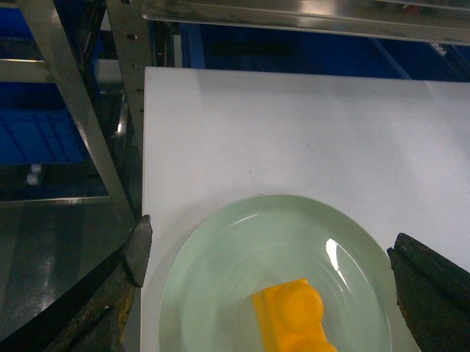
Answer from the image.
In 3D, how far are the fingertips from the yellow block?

around 8.3cm

